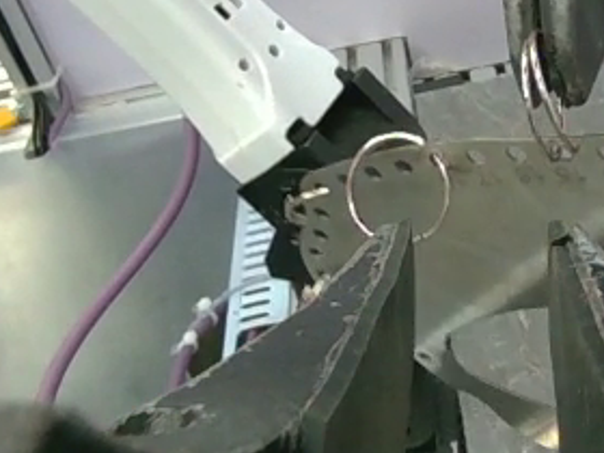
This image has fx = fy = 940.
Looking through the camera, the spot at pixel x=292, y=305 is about 58.2 cm away.
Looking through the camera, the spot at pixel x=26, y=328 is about 62.8 cm away.
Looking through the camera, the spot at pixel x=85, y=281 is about 64.9 cm away.
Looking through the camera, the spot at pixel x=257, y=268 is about 61.5 cm away.
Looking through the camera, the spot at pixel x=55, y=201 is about 72.7 cm away.
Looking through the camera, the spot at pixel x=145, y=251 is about 60.6 cm away.
